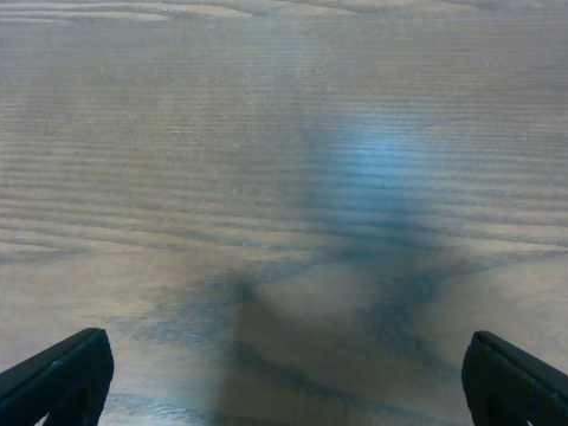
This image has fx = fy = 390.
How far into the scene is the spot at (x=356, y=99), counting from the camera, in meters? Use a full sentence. In camera coordinates, the spot at (x=356, y=99) has a depth of 0.239 meters.
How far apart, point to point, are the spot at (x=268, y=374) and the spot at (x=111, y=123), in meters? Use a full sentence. Measured in 3D, the distance from the spot at (x=268, y=374) to the spot at (x=111, y=123) is 0.178 meters.
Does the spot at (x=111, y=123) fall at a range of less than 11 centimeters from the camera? No.
